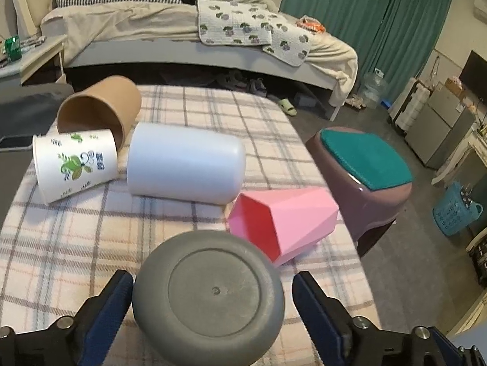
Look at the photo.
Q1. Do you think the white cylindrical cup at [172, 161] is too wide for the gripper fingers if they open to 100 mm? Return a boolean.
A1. False

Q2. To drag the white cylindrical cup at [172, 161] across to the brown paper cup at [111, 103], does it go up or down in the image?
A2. up

